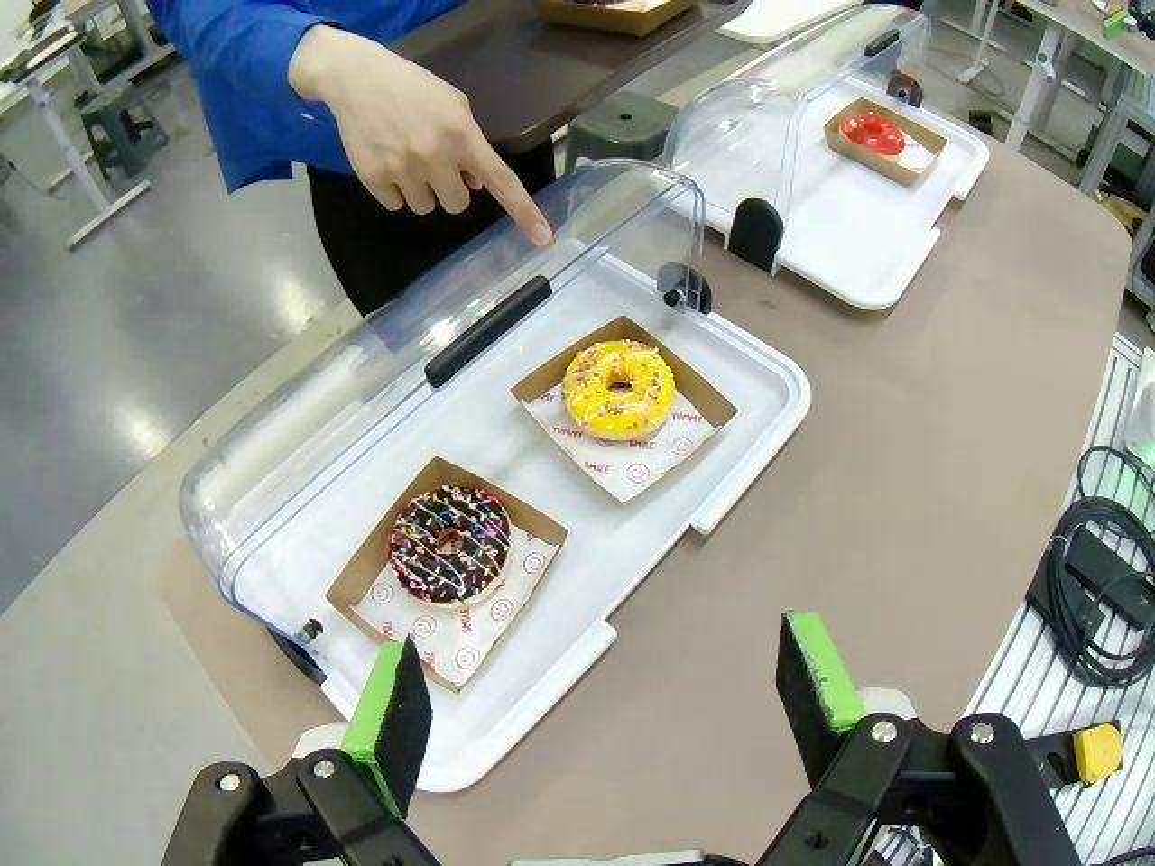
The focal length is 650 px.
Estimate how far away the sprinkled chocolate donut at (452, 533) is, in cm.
48.7
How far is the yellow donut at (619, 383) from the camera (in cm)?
52.7
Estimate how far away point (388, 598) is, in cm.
47.1
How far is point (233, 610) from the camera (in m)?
0.49
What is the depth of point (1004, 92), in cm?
238.5
